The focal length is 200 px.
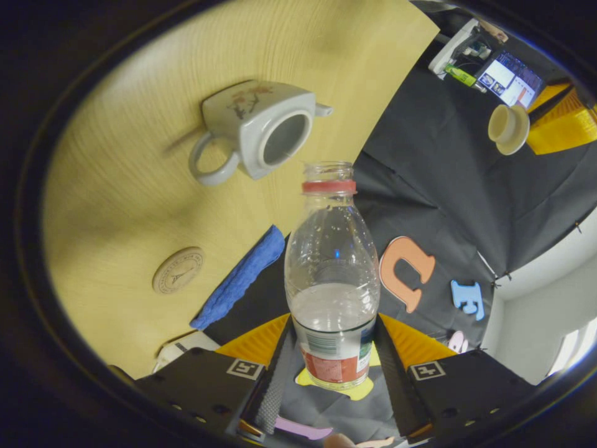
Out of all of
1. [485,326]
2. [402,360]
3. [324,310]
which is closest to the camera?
[402,360]

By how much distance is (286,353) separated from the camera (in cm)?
9.5

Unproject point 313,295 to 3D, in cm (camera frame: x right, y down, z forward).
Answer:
(0.7, 4.3, 10.3)

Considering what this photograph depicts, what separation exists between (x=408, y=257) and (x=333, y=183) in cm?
65.5

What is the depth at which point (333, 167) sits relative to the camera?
10.5cm

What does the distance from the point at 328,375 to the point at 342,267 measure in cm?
10.0

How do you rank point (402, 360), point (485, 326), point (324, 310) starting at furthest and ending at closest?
point (485, 326), point (324, 310), point (402, 360)

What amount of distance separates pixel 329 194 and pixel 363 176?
2.258 ft

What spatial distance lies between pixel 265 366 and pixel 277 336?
32mm

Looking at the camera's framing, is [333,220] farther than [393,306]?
No

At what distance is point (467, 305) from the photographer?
0.548m

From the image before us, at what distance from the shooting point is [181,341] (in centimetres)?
31.6

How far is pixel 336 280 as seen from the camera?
3.93 inches

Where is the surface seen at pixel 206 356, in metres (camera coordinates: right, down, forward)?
(-0.046, 0.066, 0.067)

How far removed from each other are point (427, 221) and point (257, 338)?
2.535 ft

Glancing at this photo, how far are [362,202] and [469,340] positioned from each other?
82.5 centimetres

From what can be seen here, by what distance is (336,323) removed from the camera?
9.9 centimetres

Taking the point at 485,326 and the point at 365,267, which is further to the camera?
the point at 485,326

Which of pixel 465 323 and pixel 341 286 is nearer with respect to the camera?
pixel 341 286

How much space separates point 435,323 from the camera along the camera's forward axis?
529 millimetres

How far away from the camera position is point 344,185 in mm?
104

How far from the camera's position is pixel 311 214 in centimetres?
11.0

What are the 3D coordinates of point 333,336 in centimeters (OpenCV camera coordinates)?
(1.7, 7.3, 9.9)
